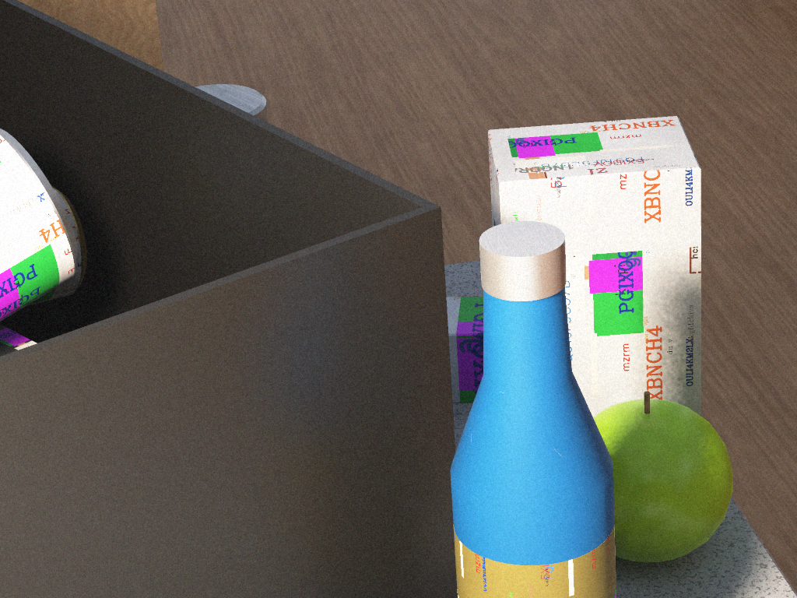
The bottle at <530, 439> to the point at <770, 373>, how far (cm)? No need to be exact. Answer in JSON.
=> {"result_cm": 173}
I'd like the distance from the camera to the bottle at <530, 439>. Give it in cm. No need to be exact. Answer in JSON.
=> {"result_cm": 76}
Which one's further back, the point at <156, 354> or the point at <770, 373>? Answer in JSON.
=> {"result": "point at <770, 373>"}
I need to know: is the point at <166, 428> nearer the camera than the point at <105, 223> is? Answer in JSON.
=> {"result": true}
